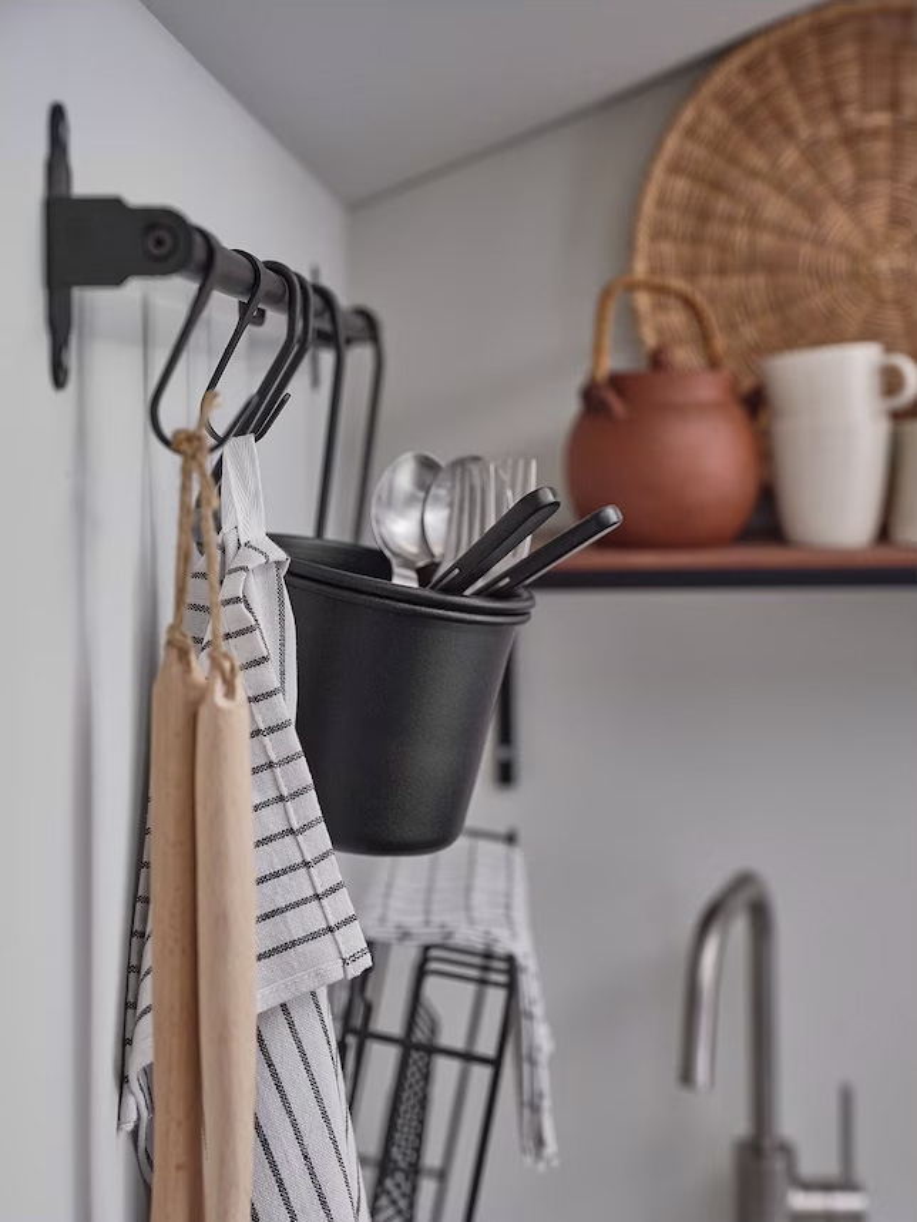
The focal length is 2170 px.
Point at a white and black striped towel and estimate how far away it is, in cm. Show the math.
Location: (285, 899)
Edges: (245, 437), (285, 1218)
Apparent span = √((285 - 245)² + (1218 - 437)²) = 782 px
Actual span ≈ 34.6 cm
Depth = focal length × actual span / apparent span = 2170 × 34.6 / 782 = 96.0 cm
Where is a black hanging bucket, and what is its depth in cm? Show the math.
Location: (395, 702)
Edges: (363, 549), (400, 853)
Apparent span = √((400 - 363)² + (853 - 549)²) = 306 px
Actual span ≈ 14.3 cm
Depth = focal length × actual span / apparent span = 2170 × 14.3 / 306 = 101.4 cm
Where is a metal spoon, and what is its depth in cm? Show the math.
Location: (403, 513)
Edges: (399, 584), (409, 450)
Apparent span = √((409 - 399)² + (584 - 450)²) = 134 px
Actual span ≈ 6.8 cm
Depth = focal length × actual span / apparent span = 2170 × 6.8 / 134 = 110.1 cm
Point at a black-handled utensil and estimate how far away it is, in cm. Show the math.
Location: (553, 551)
Edges: (474, 593), (620, 510)
Apparent span = √((620 - 474)² + (593 - 510)²) = 168 px
Actual span ≈ 7.6 cm
Depth = focal length × actual span / apparent span = 2170 × 7.6 / 168 = 98.2 cm
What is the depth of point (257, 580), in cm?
96.1
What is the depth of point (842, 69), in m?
1.520
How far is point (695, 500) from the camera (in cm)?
137.6
